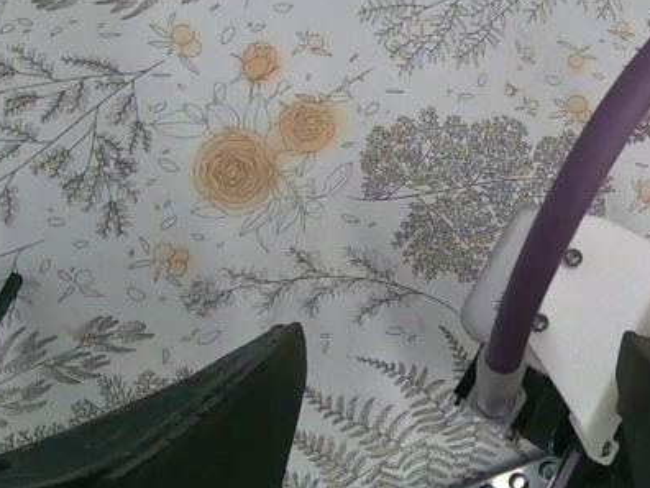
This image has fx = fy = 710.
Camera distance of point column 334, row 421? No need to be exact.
It's roughly 34cm from the lens.
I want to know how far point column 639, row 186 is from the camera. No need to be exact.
It's roughly 35cm from the lens.
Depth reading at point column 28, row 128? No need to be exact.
36cm.
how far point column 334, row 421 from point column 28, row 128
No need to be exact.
Estimated: 20cm.
